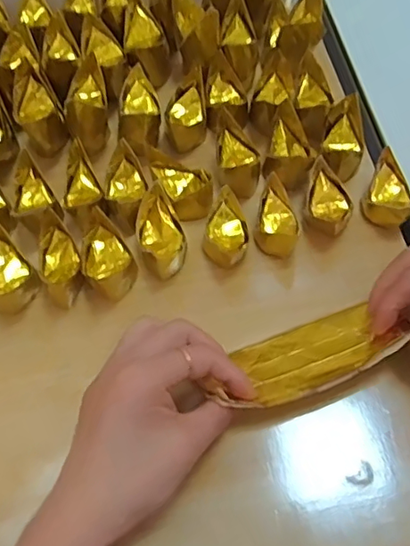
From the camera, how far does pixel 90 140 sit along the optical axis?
16.05 inches

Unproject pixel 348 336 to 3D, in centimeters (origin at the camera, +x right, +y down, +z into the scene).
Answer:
(8.7, 3.9, 32.2)

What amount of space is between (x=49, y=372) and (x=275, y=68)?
0.291 m

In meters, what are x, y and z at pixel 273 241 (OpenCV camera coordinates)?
(0.048, -0.022, 0.371)

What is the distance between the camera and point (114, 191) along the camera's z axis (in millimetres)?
382

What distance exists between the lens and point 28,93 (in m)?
0.391

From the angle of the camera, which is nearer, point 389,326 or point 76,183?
point 389,326

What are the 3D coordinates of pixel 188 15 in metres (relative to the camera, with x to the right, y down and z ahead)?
(-0.014, -0.212, 0.426)

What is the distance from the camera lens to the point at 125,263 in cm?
36.1

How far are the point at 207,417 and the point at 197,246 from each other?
0.450 ft

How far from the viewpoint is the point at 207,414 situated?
281mm

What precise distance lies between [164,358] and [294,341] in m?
0.101

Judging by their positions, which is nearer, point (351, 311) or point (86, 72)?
point (351, 311)

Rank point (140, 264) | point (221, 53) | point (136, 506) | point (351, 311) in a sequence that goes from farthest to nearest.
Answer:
point (221, 53), point (140, 264), point (351, 311), point (136, 506)

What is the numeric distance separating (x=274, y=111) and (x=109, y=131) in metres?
0.138

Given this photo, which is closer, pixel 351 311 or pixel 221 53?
pixel 351 311

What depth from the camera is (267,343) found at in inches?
13.23

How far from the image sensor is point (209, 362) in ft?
0.919

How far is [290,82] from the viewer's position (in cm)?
42.0

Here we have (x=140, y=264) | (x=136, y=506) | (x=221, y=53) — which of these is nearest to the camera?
(x=136, y=506)

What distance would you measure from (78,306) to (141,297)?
0.144ft

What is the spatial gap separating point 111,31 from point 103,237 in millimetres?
193

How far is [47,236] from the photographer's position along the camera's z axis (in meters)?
0.360
